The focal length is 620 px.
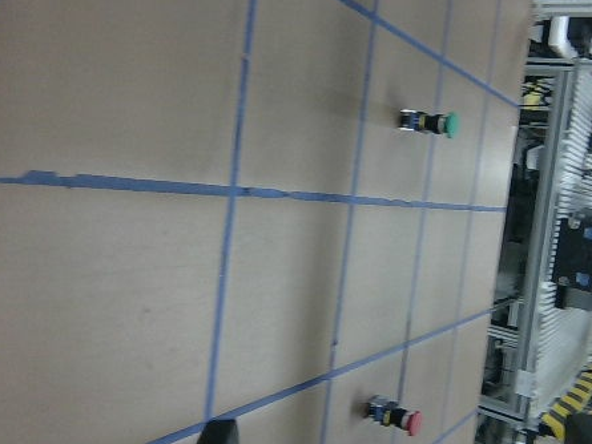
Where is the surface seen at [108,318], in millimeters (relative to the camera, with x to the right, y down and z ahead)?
(-154, 80, 526)

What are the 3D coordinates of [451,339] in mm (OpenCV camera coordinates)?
(316, 239, 1233)

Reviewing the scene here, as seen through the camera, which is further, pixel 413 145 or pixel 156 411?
pixel 413 145

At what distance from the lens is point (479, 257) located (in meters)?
1.303

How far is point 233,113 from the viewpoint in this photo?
60.6cm

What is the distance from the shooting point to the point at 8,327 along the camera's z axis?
45.6 centimetres

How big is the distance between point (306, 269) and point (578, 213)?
0.421 m

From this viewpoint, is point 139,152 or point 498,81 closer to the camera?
point 139,152

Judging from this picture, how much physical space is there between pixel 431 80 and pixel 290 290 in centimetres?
44.3

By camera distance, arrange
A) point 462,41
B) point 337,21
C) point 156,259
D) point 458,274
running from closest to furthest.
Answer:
point 156,259
point 337,21
point 462,41
point 458,274

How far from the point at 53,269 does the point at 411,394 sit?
0.780 metres

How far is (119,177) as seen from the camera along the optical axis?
0.511 meters

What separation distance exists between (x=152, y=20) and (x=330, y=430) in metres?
0.604

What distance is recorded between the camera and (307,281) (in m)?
0.761

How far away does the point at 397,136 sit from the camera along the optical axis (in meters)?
0.895

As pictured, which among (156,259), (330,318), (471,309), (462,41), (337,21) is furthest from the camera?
(471,309)

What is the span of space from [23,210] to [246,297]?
0.903 feet

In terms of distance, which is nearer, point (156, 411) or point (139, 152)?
point (139, 152)

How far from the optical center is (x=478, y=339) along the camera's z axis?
1378 millimetres

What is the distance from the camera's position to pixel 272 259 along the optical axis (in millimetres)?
696

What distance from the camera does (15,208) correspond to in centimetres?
44.5

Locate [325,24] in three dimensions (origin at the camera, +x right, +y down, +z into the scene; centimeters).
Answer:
(3.4, -22.7, 70.7)

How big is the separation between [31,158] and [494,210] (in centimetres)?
108.9
